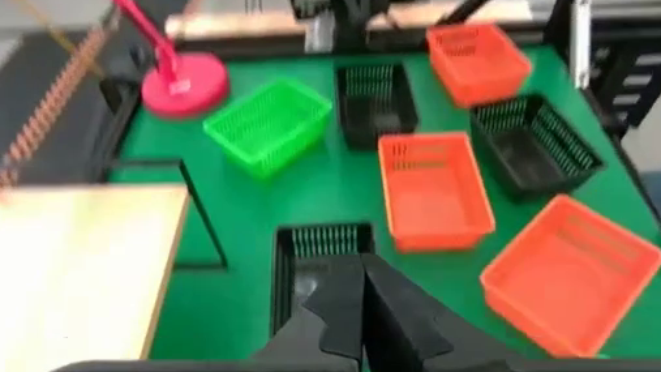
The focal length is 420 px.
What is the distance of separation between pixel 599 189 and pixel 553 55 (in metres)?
0.32

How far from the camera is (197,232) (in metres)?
0.55

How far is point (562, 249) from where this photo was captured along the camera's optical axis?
0.51 m

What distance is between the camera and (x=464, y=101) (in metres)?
0.67

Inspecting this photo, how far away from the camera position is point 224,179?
1.997ft

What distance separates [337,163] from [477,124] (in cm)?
20.4

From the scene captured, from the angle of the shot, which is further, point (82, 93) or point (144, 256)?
point (82, 93)

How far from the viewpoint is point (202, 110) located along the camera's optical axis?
70.5 centimetres

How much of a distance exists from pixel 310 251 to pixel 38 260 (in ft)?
0.90

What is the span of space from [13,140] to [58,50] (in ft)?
2.60

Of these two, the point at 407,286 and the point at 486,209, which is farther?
the point at 486,209

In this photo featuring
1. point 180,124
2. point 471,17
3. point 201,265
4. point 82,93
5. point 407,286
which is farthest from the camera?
point 82,93

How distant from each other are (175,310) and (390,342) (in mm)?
463

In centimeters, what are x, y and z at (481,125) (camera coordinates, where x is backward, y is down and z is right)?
(-59.1, -8.3, 20.9)

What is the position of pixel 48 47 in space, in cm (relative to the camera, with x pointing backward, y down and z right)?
(-251.3, -83.3, -169.8)

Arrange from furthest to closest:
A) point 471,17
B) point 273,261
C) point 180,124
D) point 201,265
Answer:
point 471,17, point 180,124, point 201,265, point 273,261

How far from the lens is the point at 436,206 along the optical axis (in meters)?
0.56

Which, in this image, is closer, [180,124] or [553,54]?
[180,124]

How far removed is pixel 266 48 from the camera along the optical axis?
0.81 m

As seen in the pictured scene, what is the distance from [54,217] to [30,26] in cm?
306.0

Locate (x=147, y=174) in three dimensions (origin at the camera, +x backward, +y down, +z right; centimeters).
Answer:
(-62.2, -1.7, -27.2)

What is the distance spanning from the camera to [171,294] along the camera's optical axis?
49.2 cm

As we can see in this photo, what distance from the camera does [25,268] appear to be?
350 mm
